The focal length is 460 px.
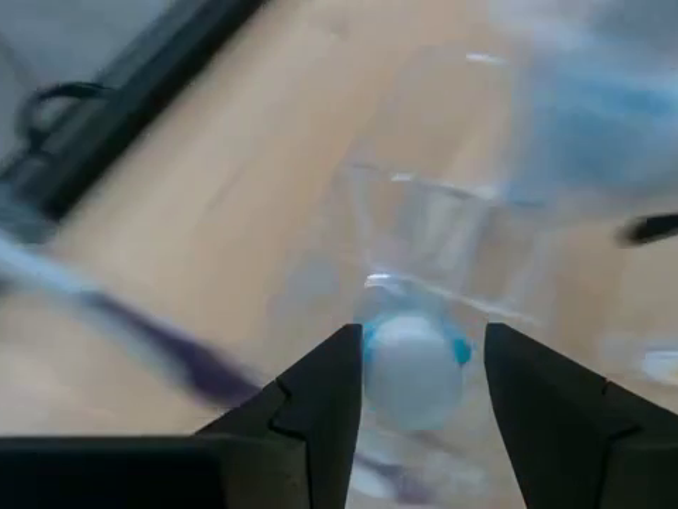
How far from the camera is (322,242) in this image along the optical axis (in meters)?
0.213

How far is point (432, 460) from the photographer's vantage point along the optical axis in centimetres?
16.8

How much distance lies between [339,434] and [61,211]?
0.215 m

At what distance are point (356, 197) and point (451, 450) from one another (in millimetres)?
119

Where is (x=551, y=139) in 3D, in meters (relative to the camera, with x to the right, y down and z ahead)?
(0.107, -0.058, 0.222)

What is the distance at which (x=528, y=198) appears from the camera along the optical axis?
0.690 ft

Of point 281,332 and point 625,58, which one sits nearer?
point 281,332

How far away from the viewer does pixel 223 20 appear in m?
0.275

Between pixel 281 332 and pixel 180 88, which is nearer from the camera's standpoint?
pixel 281 332

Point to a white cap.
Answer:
(410, 371)

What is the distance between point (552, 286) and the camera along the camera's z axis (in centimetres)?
19.0

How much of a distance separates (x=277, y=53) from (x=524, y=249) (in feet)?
0.592

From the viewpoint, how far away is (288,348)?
193mm

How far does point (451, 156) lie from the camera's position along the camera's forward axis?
0.226m

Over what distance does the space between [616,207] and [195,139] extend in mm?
213

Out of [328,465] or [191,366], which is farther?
[191,366]

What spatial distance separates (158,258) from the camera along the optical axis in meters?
0.220

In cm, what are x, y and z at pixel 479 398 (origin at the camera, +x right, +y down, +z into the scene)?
(5.5, 5.7, 17.5)
